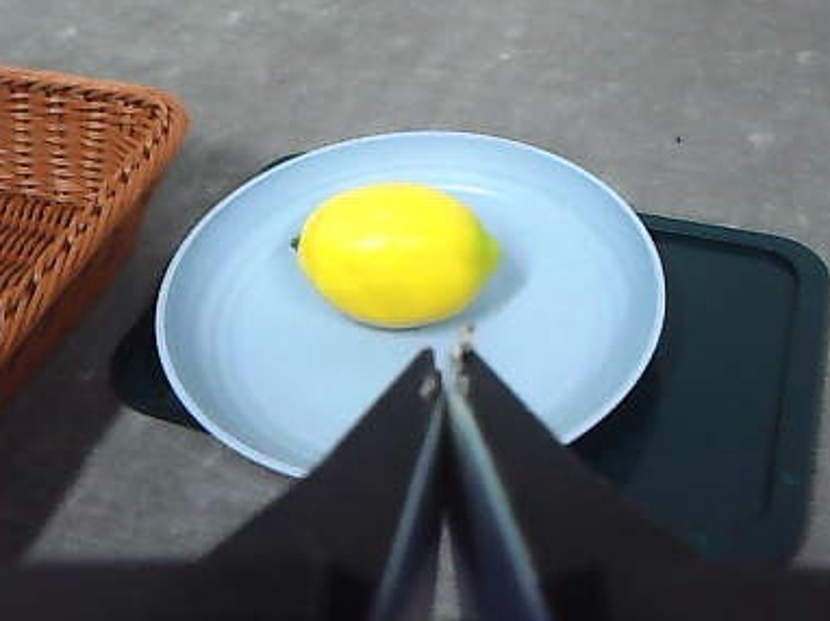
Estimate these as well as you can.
the lemon at 396,257_width = 7 cm
depth of the plate at 581,298 = 40 cm
